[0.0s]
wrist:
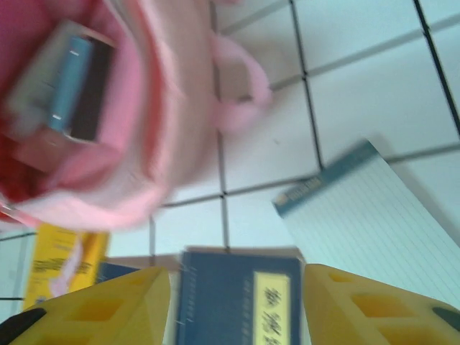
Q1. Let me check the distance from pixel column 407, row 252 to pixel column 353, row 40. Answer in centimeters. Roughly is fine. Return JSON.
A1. {"answer_cm": 19}

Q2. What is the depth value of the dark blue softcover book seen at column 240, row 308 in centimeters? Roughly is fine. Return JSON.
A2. {"answer_cm": 24}

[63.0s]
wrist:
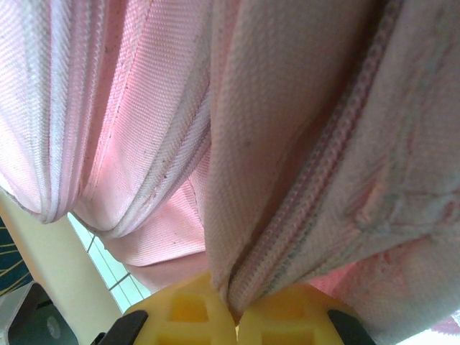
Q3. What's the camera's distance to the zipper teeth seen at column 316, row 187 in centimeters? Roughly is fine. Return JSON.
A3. {"answer_cm": 6}

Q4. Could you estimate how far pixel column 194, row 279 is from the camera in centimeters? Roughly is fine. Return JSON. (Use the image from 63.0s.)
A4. {"answer_cm": 8}

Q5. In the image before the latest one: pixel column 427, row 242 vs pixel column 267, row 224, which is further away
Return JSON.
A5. {"answer": "pixel column 267, row 224"}

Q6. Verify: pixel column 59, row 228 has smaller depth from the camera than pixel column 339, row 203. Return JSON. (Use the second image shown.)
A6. {"answer": false}

